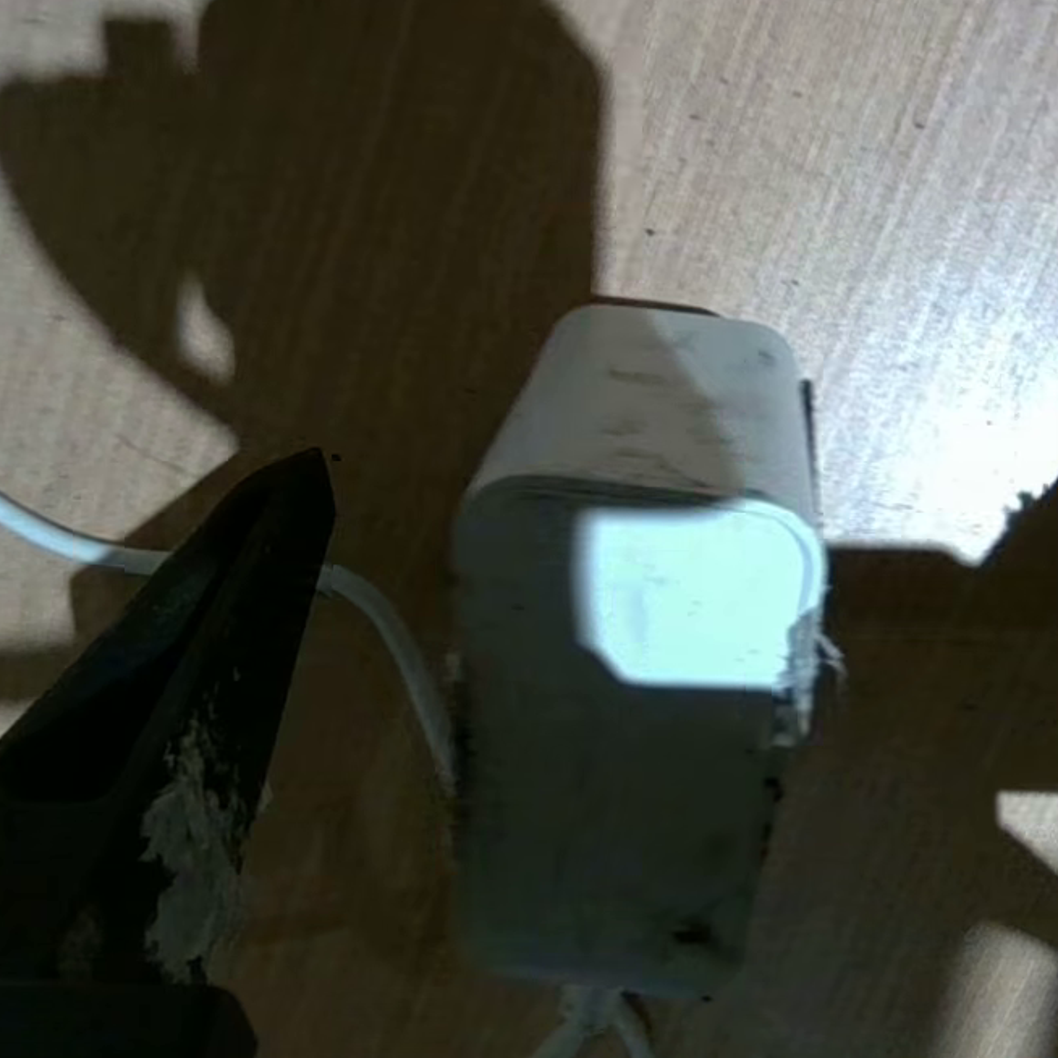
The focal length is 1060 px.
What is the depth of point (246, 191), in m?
0.130
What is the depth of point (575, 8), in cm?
12.4
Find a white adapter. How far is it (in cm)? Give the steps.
Location: (638, 544)
Opposite edges: (460, 631), (816, 666)
Span in the image = √((816 − 460)² + (666 − 631)²) = 358 px
Actual span ≈ 2.9 cm
Depth = focal length × actual span ÷ span in the image = 1060 × 2.9 ÷ 358 = 8.6 cm
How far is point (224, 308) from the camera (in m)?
0.133
